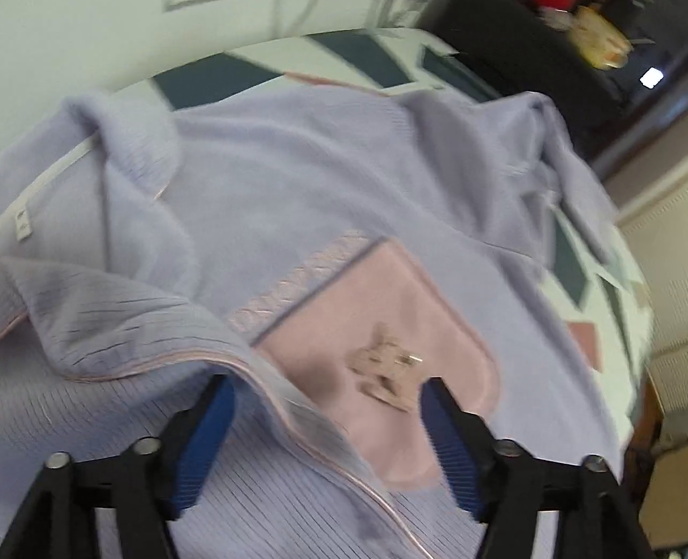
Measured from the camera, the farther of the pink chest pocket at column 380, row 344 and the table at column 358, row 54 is the table.
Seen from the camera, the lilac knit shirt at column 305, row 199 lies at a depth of 17.7 centimetres.
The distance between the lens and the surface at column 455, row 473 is 7.3 centimetres.
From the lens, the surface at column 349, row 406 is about 14.4 centimetres away.
